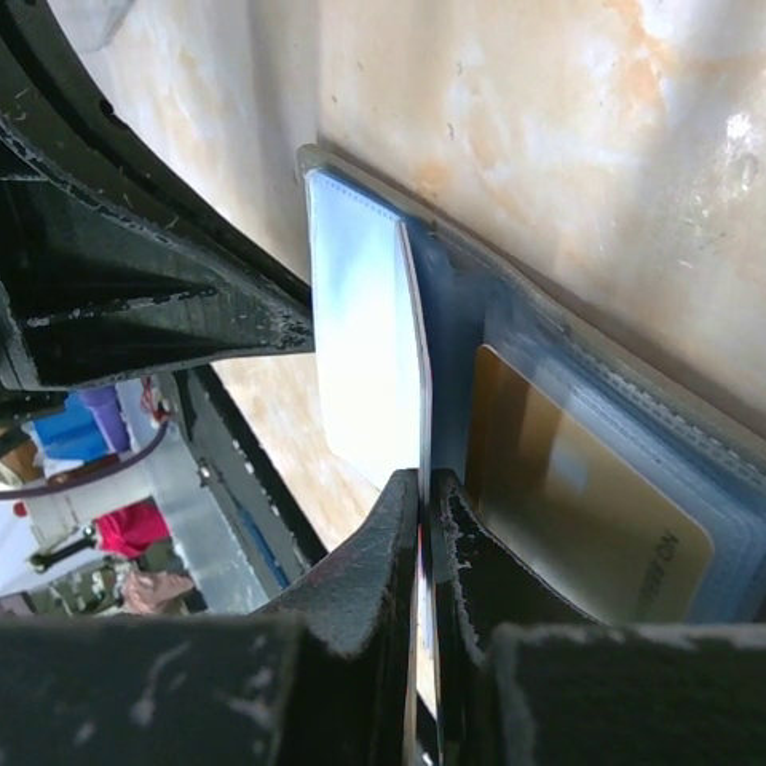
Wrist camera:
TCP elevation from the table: 0.7 in
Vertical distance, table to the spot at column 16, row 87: 2.5 in
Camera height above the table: 3.1 in
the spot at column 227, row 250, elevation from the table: 1.0 in
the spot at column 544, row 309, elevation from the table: 0.0 in
